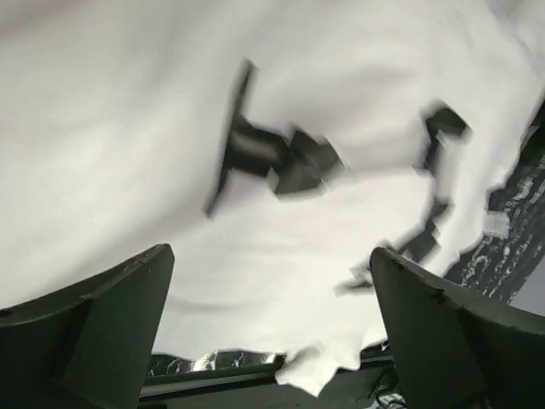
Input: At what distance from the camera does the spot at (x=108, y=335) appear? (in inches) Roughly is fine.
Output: roughly 4 in
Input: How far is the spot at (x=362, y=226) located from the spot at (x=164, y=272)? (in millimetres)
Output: roughly 328 mm
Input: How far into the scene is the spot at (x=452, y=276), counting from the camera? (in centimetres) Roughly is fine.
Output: roughly 60 cm
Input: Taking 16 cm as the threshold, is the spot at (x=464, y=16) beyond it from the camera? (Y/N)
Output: Y
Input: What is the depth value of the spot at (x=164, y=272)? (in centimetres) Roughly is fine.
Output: roughly 14 cm
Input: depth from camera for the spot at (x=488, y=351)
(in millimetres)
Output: roughly 67 mm
